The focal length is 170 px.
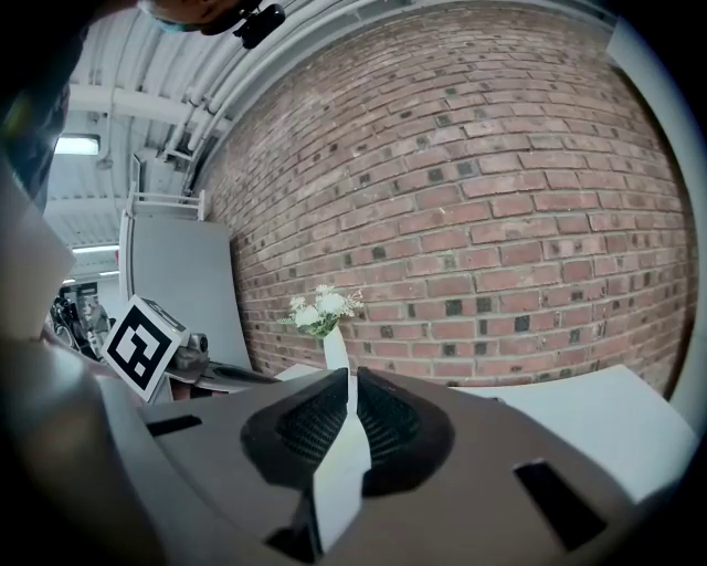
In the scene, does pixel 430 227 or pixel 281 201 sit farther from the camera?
pixel 281 201

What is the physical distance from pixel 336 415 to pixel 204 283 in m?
0.89

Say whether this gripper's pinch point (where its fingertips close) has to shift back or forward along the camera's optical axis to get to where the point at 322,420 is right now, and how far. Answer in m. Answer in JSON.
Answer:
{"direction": "back", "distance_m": 0.030}

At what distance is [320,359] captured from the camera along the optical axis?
0.61 metres

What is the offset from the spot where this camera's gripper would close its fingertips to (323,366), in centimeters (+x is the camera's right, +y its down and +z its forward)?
(-11.4, 26.5, 50.9)

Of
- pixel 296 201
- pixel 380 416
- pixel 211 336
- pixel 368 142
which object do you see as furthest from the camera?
pixel 211 336

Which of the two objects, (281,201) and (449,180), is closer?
(449,180)

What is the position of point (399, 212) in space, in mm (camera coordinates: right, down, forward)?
(123, -198, 423)

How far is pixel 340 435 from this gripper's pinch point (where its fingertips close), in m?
0.33

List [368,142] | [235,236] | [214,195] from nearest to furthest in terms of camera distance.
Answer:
1. [368,142]
2. [235,236]
3. [214,195]

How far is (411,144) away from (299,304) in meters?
0.56

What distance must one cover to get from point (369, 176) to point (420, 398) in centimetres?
53.9

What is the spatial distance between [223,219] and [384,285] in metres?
1.16

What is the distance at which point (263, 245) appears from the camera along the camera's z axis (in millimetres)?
712

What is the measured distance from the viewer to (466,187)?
1.094 feet

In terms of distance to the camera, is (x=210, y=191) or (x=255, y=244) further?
(x=210, y=191)

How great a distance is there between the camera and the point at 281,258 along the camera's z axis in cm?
65.9

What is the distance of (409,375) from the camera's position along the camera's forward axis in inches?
17.93

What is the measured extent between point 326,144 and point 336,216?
0.965ft

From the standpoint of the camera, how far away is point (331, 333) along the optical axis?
0.48 metres

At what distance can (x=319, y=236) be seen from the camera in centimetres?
55.4

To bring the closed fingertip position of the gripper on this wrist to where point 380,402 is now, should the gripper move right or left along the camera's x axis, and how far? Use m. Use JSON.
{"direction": "right", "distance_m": 0.022}

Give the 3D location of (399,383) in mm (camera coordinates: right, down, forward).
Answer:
(26, 55, 85)

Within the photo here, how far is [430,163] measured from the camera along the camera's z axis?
1.193 ft

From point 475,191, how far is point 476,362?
43.6cm

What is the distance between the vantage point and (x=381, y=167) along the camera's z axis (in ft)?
1.40

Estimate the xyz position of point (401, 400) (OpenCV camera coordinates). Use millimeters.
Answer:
(22, 53, 66)
